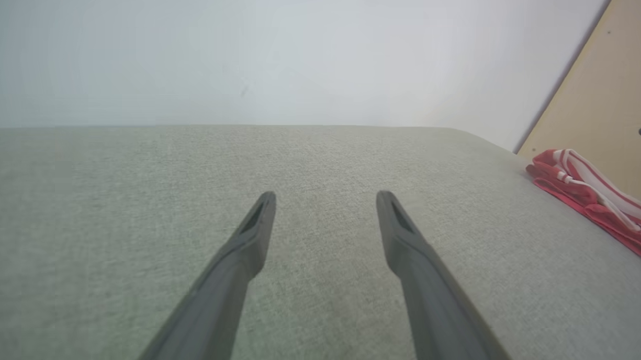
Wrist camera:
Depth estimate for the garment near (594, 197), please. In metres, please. 0.28 metres
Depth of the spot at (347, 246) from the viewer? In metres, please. 0.15 metres
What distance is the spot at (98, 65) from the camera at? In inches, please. 13 inches
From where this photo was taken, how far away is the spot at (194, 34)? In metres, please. 0.37 metres
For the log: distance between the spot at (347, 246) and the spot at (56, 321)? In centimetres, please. 13 centimetres
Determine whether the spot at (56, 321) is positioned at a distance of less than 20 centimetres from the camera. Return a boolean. true
